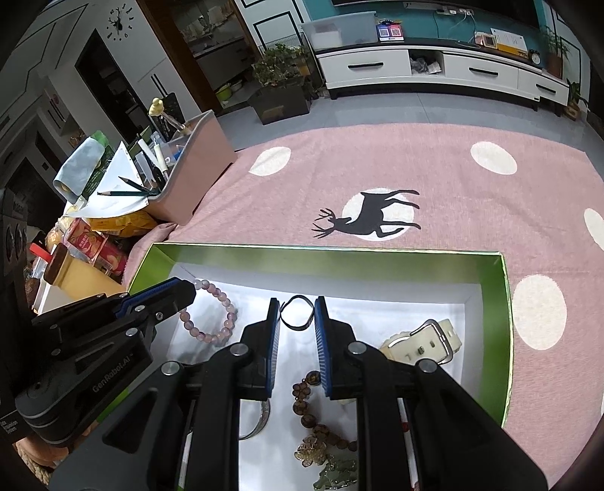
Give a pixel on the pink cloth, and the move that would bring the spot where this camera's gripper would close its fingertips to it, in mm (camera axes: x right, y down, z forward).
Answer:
(415, 170), offset (134, -124, 107)

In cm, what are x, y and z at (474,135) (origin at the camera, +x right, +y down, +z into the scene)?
(24.8, -15.5, 23.0)

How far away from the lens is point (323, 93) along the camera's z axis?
1476mm

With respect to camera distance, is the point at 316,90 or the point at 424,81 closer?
the point at 424,81

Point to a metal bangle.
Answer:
[261, 419]

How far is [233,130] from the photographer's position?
1681 mm

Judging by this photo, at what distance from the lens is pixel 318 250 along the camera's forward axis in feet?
0.421

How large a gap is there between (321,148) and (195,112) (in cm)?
252.5

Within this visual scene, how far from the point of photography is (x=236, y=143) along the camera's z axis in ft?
4.877

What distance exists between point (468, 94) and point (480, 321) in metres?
1.768

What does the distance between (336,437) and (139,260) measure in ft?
1.089

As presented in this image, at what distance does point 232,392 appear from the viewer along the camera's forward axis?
0.057 meters

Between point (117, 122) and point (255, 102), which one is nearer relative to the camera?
point (255, 102)

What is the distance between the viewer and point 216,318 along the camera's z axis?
20.9 centimetres

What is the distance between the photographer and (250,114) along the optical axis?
5.886ft

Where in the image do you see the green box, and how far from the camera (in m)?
[339, 260], 0.132 m

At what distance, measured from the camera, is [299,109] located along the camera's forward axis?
138.3 centimetres

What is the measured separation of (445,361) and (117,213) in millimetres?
391

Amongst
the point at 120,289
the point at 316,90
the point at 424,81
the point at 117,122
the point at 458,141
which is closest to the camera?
the point at 458,141

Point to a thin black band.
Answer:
(298, 312)

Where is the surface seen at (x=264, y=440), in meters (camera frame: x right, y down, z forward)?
(-0.026, 0.150, 0.131)

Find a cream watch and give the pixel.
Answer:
(422, 344)
